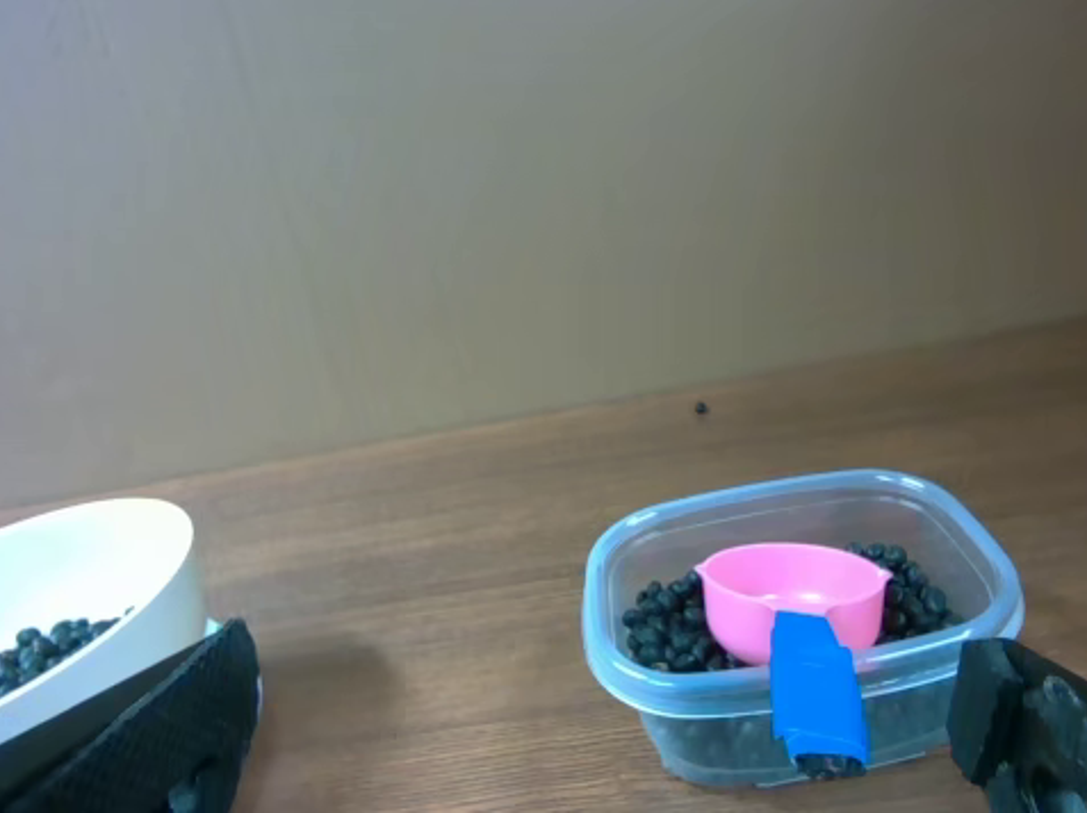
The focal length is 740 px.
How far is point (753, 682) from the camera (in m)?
0.241
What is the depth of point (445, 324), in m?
0.609
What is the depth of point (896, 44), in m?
0.539
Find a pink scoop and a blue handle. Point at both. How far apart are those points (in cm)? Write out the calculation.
Pink scoop: pixel (764, 577), depth ≈ 31.8 cm
Blue handle: pixel (819, 720), depth ≈ 19.4 cm
Difference across the image ≈ 1.3 cm
Depth difference = 31.8 - 19.4 = 12.4 cm
Distance = √(difference across the image² + depth difference²) = √(1.3² + 12.4²) = 12.5 cm
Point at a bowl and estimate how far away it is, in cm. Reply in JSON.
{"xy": [94, 561], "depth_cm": 38.3}
